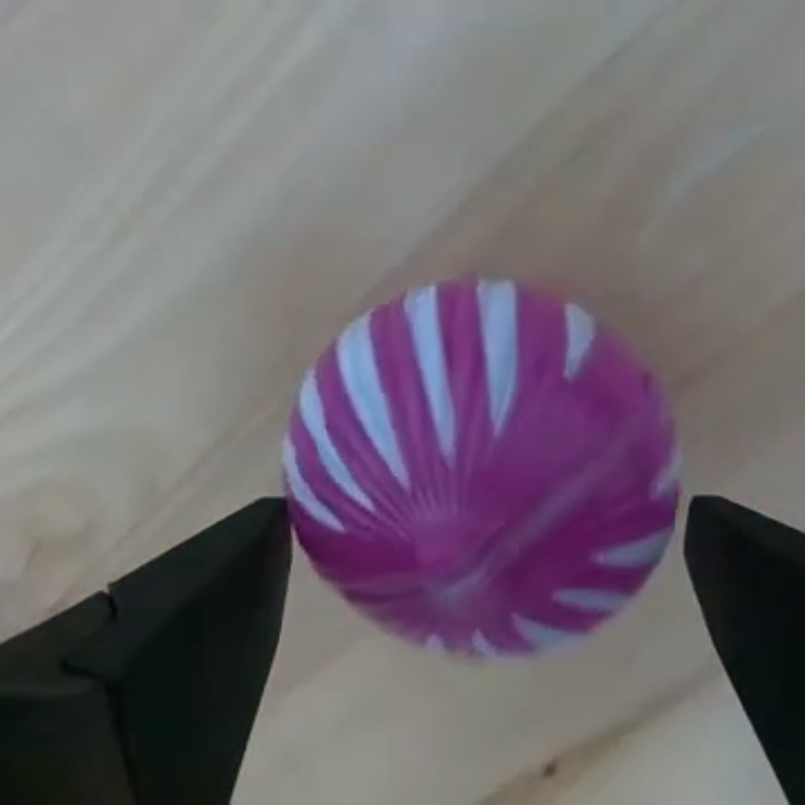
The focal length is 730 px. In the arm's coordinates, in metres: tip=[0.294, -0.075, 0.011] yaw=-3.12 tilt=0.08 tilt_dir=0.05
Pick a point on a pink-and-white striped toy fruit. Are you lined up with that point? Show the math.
Pink-and-white striped toy fruit: at (481, 450)
Where the gripper would land: (497, 534)
Gap right in the picture ≈ -0.003 m
Gap up in the picture ≈ 0.020 m
Picture right, in the arm's axes = (cos(yaw), sin(yaw)) = (cos(-3.12), sin(-3.12)) = (-1.000, -0.022)
Picture up, in the arm's axes = (-sin(yaw), cos(yaw)) = (0.022, -1.000)
Move = gap right × picture right + gap up × picture up = -0.003 × (-1.000, -0.022) + 0.020 × (0.022, -1.000) = (0.003, -0.020) m
Target = tip + move = (0.294, -0.075) + (0.003, -0.020) = (0.297, -0.095) m
Length of the move = √(0.003² + (-0.020)²) = 0.02022 m
Lined up (within 0.02 m)? 0.02022 ≥ 0.02, so no
